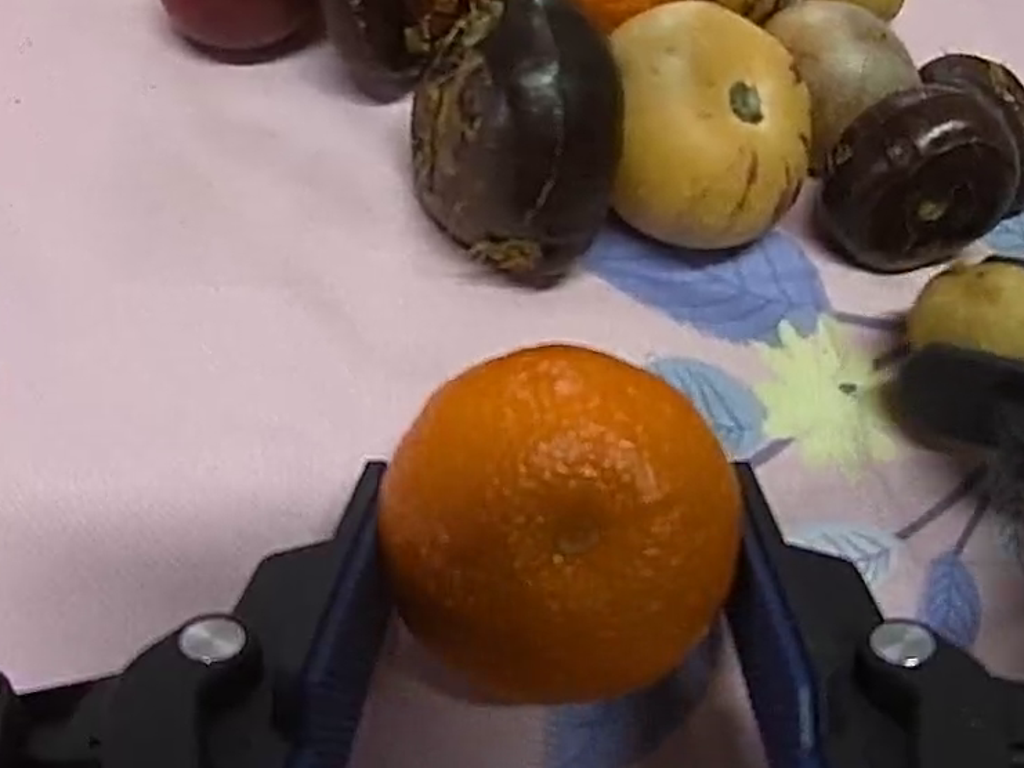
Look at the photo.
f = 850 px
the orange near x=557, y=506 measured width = 4.4 cm
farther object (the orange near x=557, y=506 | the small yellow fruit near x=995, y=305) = The small yellow fruit
